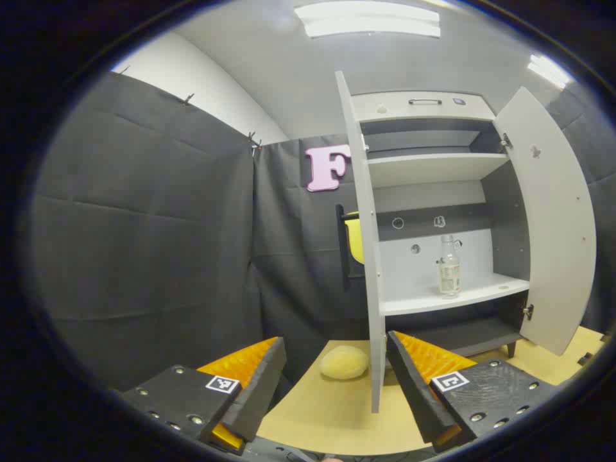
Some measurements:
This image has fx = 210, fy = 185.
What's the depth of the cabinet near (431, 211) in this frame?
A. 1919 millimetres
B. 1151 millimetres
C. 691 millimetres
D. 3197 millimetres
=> C.
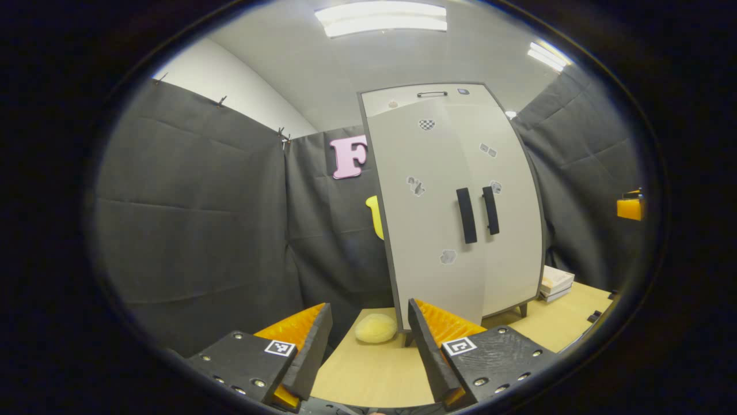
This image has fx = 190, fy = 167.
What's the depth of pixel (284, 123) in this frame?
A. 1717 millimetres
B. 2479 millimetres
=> A.
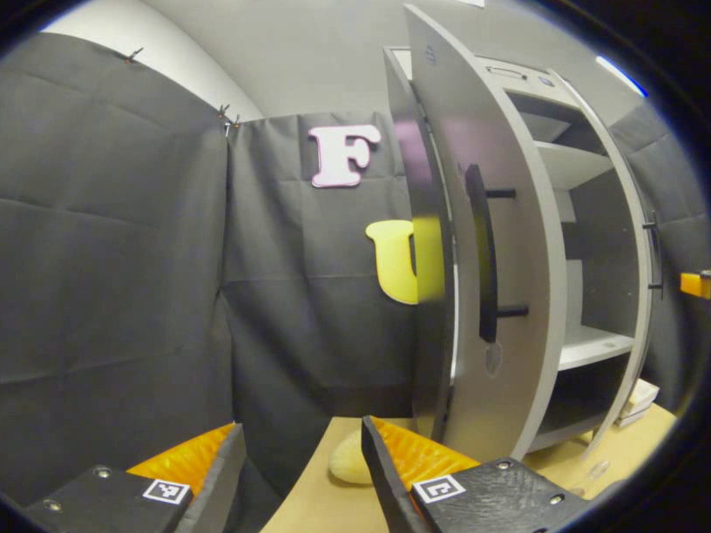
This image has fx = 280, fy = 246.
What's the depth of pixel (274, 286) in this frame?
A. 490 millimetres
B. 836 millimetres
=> B.
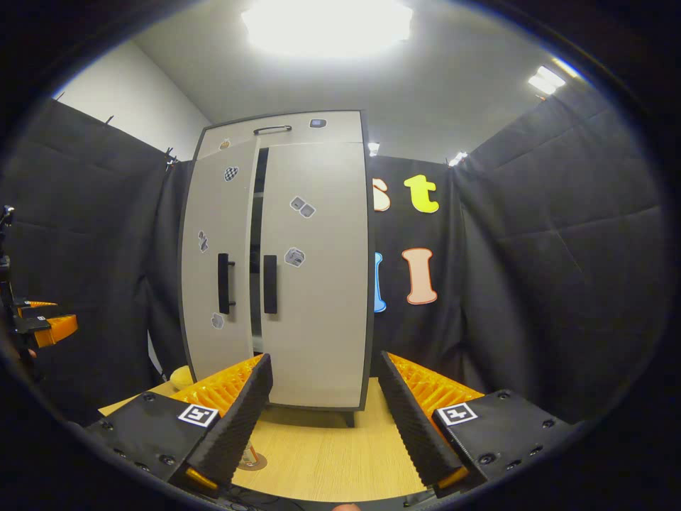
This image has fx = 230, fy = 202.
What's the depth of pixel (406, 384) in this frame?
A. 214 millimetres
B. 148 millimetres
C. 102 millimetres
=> C.
